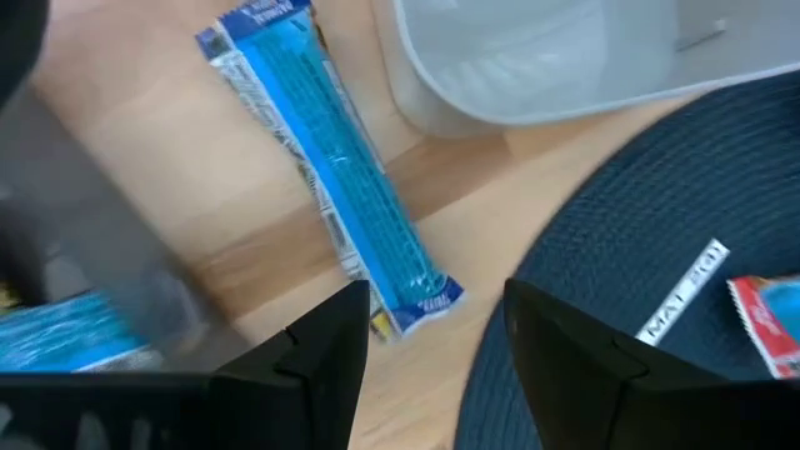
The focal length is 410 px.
<question>Homework: in the wrist camera image, how far above or below the gripper axis is the white bin seen at (x=501, y=63)?</question>
<answer>Up: 6.3 centimetres.</answer>
<question>Quick one: is the white bin seen at (x=501, y=63) leftward of the tool tip?</question>
<answer>Nope.</answer>
<question>How far forward along the gripper's axis does the white bin seen at (x=501, y=63) sit relative to the gripper's fingertips?</question>
<answer>8.2 centimetres.</answer>
